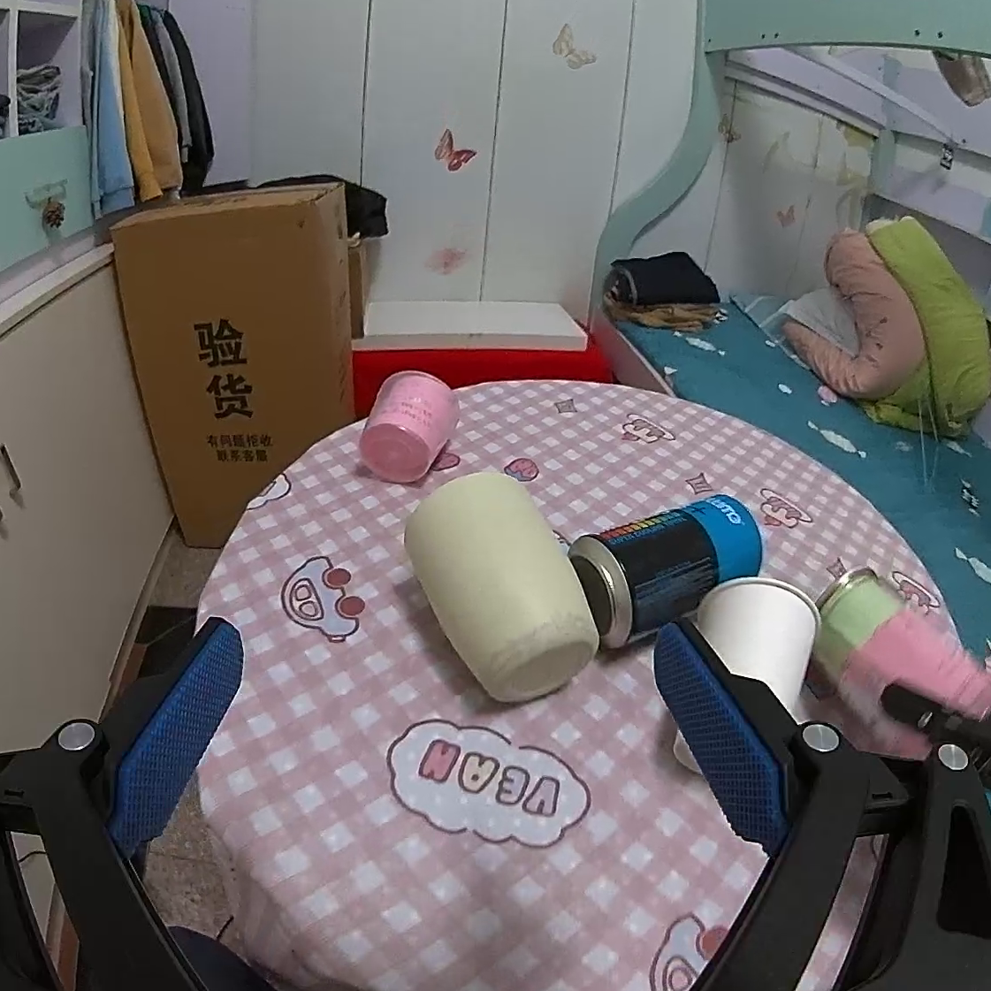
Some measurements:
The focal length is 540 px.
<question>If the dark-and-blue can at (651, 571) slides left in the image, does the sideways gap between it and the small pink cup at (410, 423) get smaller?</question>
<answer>yes</answer>
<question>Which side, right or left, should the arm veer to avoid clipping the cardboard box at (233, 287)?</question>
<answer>right</answer>
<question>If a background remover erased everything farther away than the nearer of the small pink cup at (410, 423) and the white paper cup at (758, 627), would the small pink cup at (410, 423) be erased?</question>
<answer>yes</answer>
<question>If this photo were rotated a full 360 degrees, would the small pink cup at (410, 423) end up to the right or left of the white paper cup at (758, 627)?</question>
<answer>left</answer>
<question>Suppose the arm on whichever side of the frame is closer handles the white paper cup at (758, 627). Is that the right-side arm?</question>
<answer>yes</answer>
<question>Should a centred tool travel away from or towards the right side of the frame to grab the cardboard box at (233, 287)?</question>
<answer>away from</answer>
